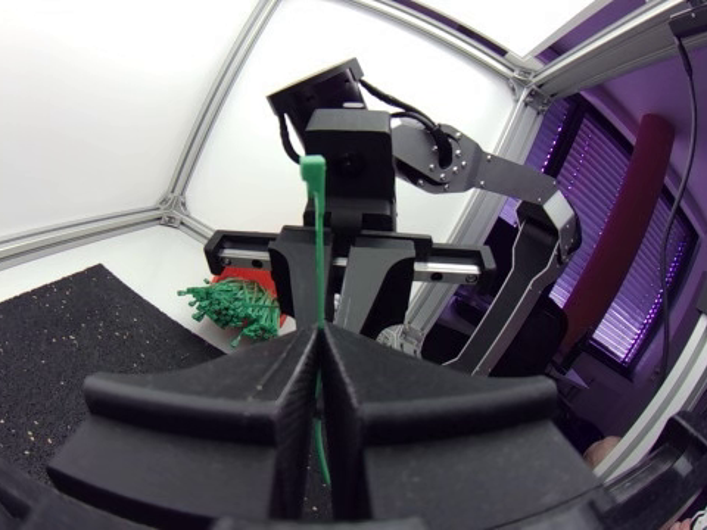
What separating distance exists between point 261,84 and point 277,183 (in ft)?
0.87

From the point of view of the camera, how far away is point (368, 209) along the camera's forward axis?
0.17 m

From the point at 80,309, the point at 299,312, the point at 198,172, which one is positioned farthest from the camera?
the point at 198,172

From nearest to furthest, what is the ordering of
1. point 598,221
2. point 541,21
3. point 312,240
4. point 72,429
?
point 312,240, point 72,429, point 541,21, point 598,221

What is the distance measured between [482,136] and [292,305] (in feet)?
2.45

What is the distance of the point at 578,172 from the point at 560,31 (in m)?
2.38

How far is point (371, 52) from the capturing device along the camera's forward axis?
0.71 m

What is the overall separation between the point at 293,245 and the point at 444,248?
3.21 inches

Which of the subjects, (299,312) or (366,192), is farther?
(366,192)

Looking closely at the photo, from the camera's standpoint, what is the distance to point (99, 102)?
404 mm

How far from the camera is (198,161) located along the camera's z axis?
2.624 feet

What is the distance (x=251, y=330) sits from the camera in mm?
468

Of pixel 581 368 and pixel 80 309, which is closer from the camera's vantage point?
pixel 80 309

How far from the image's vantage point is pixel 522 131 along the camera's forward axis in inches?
27.73

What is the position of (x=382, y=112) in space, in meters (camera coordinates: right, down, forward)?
(0.016, -0.078, 0.159)

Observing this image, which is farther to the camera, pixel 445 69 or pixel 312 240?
pixel 445 69

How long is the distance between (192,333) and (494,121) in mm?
812

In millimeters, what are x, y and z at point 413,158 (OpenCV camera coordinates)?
(46, -79, 240)

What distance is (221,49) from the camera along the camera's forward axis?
654 millimetres

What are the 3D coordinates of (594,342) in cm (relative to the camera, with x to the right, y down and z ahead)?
(232.9, 77.9, 254.7)

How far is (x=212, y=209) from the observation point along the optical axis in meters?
0.83

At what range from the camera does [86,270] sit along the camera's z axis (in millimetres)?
433

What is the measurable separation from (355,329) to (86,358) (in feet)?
1.25
